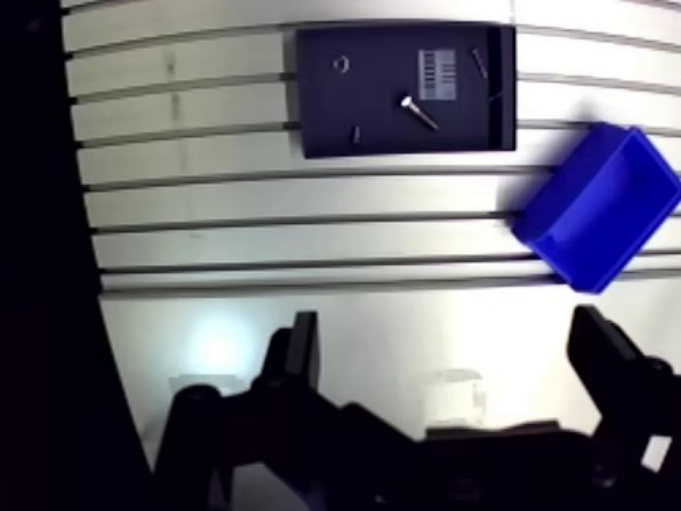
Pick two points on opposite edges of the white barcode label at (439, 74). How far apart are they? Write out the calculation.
Physical size ≈ 3.8 cm
Edges: (417, 74), (456, 74)
Apparent size = 456 − 417 = 39 px
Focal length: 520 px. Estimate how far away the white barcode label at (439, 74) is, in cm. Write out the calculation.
Distance from the camera = focal length × physical size ÷ apparent size = 520 × 3.8 ÷ 39 = 50.7 cm
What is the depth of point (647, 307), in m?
0.588
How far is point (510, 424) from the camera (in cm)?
64.2
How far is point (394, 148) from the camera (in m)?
0.506
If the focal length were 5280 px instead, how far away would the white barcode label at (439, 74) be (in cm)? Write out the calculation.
Distance from the camera = focal length × physical size ÷ apparent size = 5280 × 3.8 ÷ 39 = 514.5 cm
